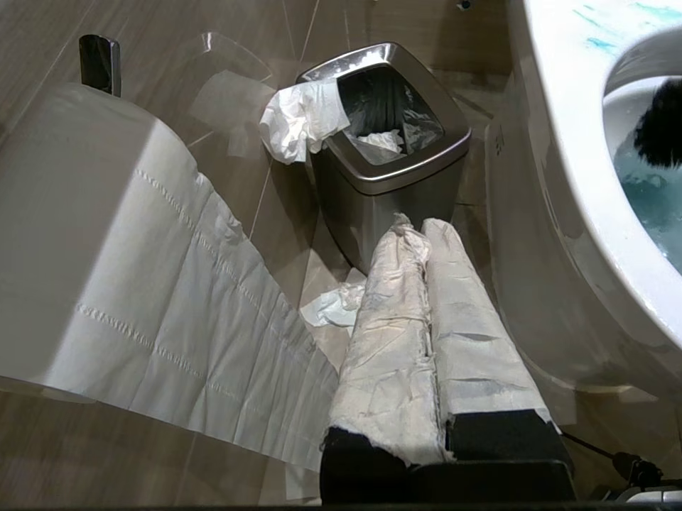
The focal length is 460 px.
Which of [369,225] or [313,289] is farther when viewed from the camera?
[313,289]

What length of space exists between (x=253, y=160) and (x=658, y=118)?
18.99 inches

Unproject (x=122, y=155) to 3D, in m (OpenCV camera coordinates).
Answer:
(-0.078, -0.036, 0.172)

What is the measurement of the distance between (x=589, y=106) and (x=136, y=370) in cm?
43.7

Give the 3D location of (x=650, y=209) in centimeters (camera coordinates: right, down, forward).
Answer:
(40.8, -6.2, 57.9)

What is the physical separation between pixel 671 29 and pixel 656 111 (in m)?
0.092

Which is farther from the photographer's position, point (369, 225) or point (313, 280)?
point (313, 280)

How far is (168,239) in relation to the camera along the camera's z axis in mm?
192

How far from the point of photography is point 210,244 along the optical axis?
0.224 meters

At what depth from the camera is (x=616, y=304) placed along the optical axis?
348mm

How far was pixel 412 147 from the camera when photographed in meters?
0.712

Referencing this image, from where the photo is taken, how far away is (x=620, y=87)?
505 mm

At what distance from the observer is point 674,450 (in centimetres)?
63.1

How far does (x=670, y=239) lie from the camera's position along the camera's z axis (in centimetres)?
54.4

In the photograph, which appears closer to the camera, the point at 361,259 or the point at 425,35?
the point at 361,259

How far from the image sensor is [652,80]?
513 millimetres

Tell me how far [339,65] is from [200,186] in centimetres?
49.7
